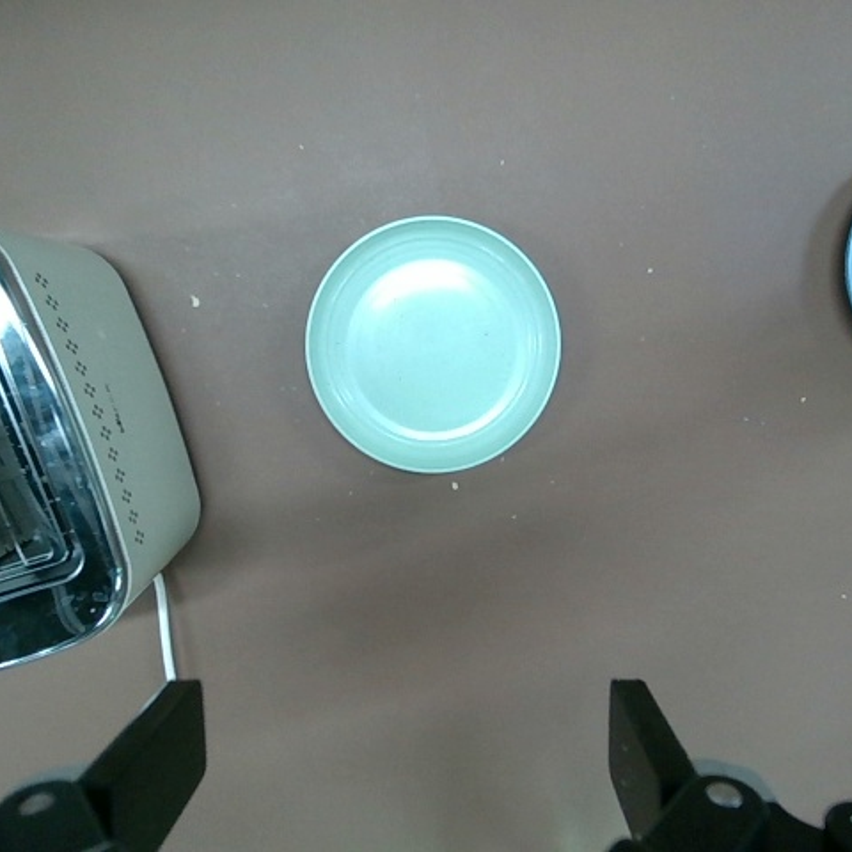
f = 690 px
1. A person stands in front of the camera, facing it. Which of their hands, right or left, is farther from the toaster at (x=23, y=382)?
left
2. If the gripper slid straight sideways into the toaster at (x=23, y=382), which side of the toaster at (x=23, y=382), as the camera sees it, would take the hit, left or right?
right
